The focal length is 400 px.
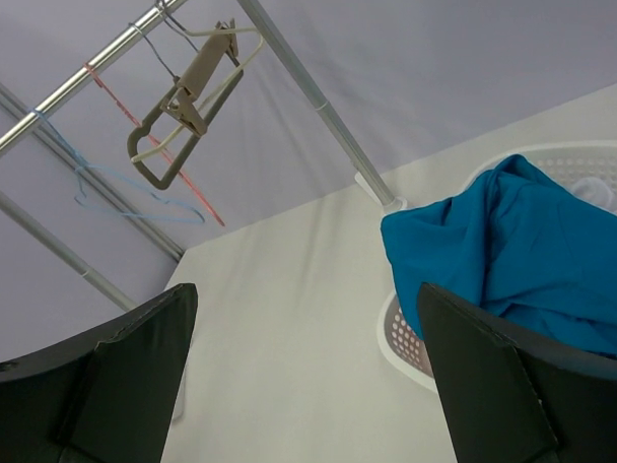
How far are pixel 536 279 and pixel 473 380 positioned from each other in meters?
0.263

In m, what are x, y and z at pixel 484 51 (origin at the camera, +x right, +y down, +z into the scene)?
(0.293, -0.299, 0.660)

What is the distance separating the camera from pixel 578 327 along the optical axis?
296 mm

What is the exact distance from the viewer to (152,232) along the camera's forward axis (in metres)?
1.117

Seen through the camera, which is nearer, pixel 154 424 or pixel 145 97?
pixel 154 424

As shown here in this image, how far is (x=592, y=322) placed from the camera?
0.298 meters

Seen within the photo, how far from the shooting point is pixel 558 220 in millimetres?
335

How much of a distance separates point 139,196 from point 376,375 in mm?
809

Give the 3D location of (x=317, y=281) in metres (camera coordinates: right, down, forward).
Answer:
(0.016, 0.092, 0.728)

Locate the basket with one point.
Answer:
(411, 354)

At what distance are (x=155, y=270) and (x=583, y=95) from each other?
3.463 ft

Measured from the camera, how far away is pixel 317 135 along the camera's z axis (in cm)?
82.8

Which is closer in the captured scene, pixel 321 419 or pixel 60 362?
pixel 60 362

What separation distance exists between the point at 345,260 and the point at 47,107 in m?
0.508

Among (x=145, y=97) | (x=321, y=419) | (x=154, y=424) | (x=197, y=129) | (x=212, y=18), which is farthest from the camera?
(x=145, y=97)

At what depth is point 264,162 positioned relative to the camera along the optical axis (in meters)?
0.905

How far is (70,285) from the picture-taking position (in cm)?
90.8

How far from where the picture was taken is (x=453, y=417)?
0.114m
